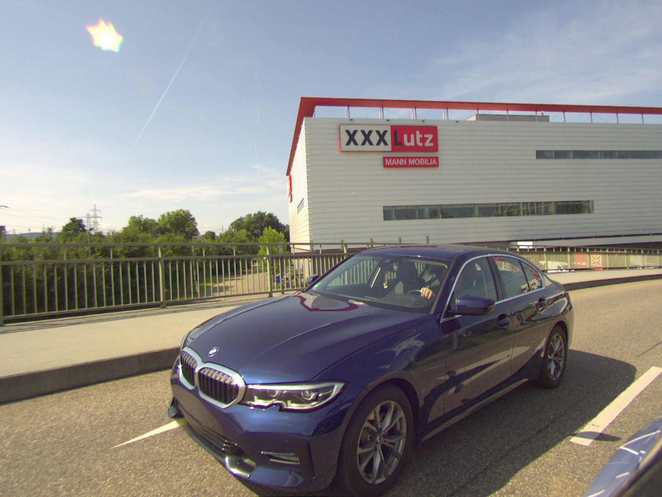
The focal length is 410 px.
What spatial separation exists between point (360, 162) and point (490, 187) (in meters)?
25.0

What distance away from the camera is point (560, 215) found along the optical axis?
264 feet

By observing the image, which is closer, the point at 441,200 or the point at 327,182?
the point at 327,182

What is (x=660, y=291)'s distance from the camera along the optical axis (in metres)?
13.4

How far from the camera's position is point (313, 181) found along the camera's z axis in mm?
67934

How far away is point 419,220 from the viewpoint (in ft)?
239

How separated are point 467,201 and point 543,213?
15933 mm

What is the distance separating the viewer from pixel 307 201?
222 ft

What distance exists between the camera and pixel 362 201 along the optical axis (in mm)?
70196

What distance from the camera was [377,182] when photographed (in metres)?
70.9

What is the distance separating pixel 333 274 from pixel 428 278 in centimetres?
111

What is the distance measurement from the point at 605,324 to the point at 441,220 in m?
68.2

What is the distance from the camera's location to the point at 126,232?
161 feet

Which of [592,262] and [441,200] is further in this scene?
[441,200]

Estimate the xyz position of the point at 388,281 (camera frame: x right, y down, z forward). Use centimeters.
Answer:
(68, 38, 491)

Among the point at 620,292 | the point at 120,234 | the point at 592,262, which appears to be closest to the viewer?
the point at 620,292

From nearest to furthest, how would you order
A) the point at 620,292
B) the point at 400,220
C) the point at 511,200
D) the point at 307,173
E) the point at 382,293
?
the point at 382,293 < the point at 620,292 < the point at 307,173 < the point at 400,220 < the point at 511,200

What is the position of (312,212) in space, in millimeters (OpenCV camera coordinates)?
(-3054, -5766, 67938)

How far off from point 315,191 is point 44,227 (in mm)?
46128

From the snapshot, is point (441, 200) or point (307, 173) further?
point (441, 200)

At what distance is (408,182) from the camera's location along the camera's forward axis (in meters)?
72.5

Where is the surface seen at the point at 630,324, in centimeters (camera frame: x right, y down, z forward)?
(542, 131, 785)

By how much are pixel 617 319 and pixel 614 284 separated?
7.80m
